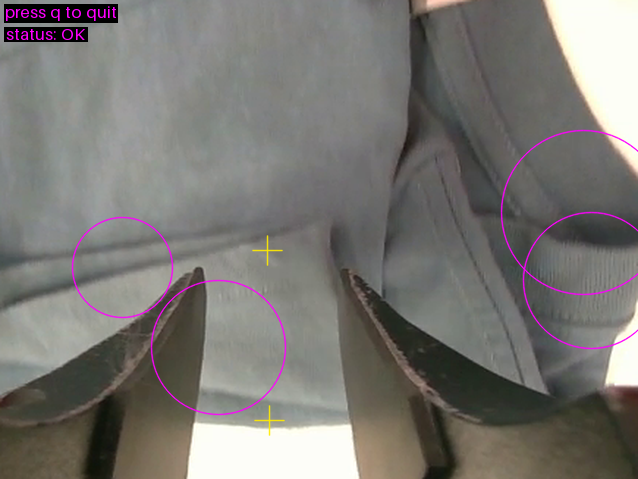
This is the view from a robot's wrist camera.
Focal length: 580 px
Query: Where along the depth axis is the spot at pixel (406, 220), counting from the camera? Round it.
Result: approximately 6 inches
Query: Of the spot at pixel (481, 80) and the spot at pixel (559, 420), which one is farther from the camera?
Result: the spot at pixel (481, 80)
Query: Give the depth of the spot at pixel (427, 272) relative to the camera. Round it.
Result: approximately 7 inches
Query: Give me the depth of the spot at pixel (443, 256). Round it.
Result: approximately 6 inches
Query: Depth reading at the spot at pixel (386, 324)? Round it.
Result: approximately 4 inches
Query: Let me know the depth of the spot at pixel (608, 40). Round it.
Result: approximately 6 inches
